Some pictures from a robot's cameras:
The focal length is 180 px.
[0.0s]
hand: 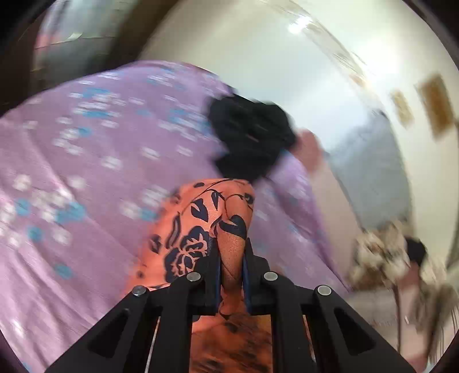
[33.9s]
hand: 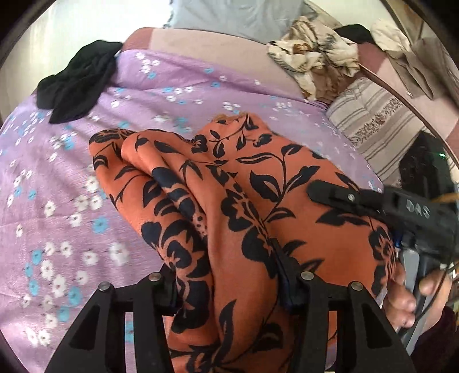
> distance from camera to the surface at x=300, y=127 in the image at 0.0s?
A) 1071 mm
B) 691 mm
B
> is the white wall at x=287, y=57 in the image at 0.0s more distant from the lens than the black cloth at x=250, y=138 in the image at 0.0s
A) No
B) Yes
B
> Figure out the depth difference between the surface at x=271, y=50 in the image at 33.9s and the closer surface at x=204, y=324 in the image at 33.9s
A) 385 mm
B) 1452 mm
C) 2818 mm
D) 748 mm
A
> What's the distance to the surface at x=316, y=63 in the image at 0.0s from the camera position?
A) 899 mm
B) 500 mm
B
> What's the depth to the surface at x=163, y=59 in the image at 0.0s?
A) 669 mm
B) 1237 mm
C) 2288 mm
A
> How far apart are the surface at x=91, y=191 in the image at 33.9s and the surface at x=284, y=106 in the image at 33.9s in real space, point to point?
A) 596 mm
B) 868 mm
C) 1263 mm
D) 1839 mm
A
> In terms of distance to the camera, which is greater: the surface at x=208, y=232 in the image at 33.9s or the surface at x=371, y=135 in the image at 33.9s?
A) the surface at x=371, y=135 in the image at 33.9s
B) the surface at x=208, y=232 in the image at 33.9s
A
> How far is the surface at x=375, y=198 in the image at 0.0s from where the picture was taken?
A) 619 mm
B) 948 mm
A
